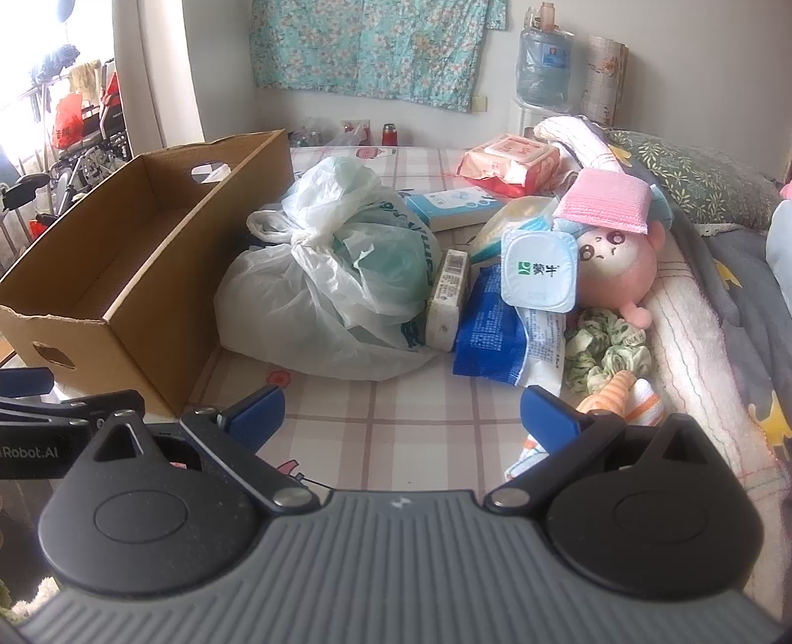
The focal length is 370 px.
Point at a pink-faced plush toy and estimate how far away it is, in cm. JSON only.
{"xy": [617, 264], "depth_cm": 29.0}
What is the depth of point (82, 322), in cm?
18.9
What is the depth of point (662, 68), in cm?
130.9
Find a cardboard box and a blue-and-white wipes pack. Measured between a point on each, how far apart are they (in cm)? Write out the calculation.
Cardboard box: at (179, 238), depth ~ 26.0 cm
Blue-and-white wipes pack: at (504, 343), depth ~ 26.7 cm
Offset in the image plane ~ 26.9 cm
Depth offset = 26.7 - 26.0 = 0.7 cm
Distance = sqrt(offset in the image plane**2 + depth offset**2) = sqrt(26.9**2 + 0.7**2) = 26.9 cm
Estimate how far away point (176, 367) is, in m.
0.27
